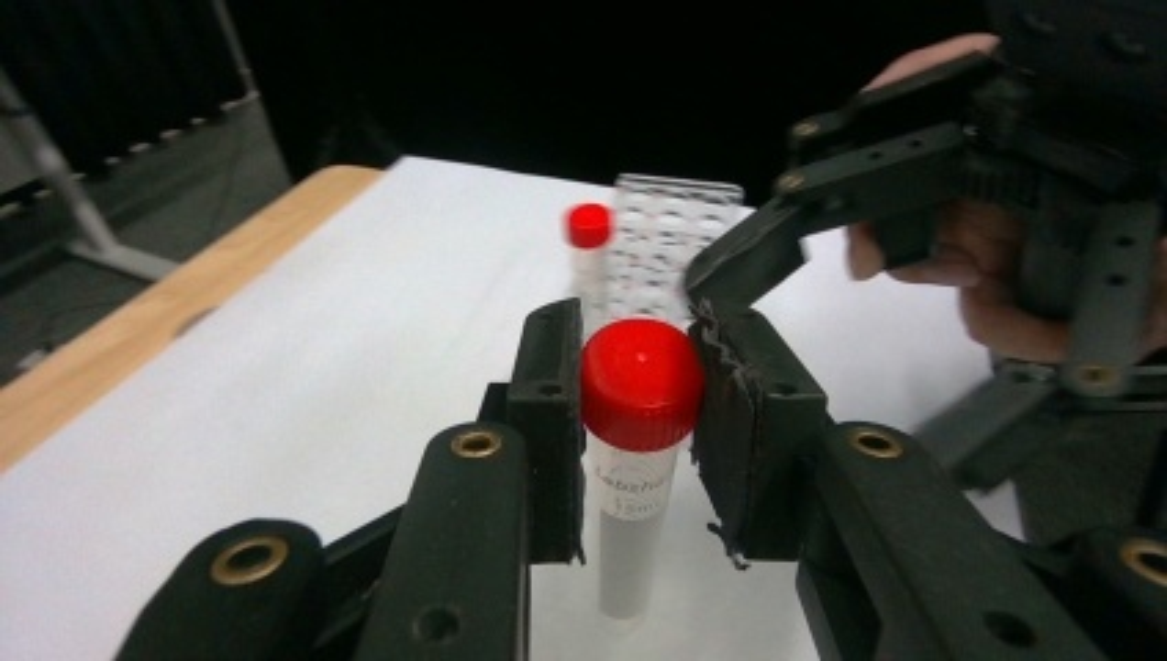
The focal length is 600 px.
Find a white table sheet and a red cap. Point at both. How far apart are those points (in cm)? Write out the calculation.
White table sheet: at (273, 422), depth ≈ 34.0 cm
Red cap: at (642, 375), depth ≈ 8.6 cm
Gap in the image plane ≈ 19.1 cm
Depth gap = 34.0 - 8.6 = 25.4 cm
Total distance = √(gap in the image plane² + depth gap²) = √(19.1² + 25.4²) = 31.8 cm
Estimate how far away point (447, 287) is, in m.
0.429
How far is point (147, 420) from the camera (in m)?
0.343
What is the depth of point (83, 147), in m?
1.832
